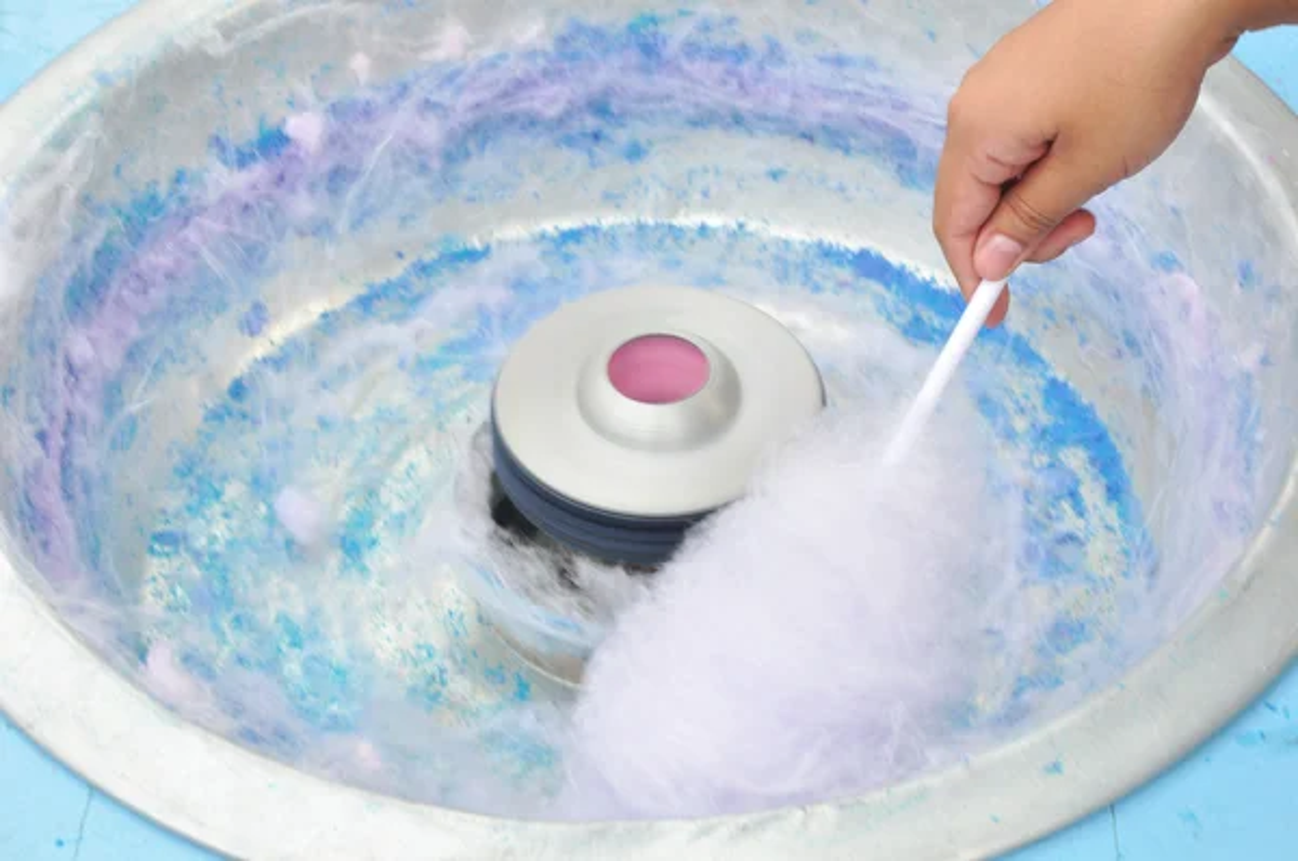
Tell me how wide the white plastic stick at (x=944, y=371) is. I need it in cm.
1.0cm
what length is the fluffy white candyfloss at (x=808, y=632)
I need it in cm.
23.1cm
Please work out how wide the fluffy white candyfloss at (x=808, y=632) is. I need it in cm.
13.4cm
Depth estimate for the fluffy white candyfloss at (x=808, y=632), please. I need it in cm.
76.8cm
